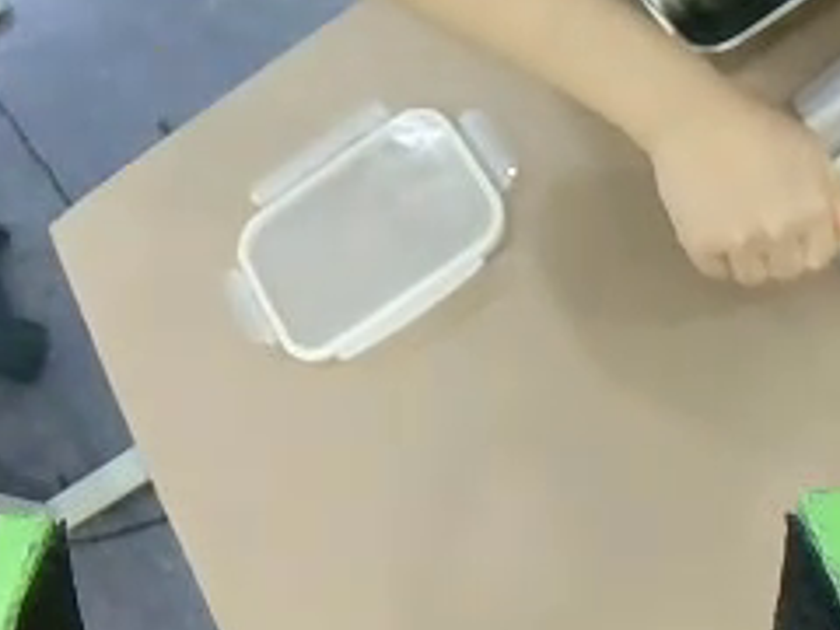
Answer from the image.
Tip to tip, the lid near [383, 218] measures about 9.0 inches.
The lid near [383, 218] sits 35.9 inches from the camera.
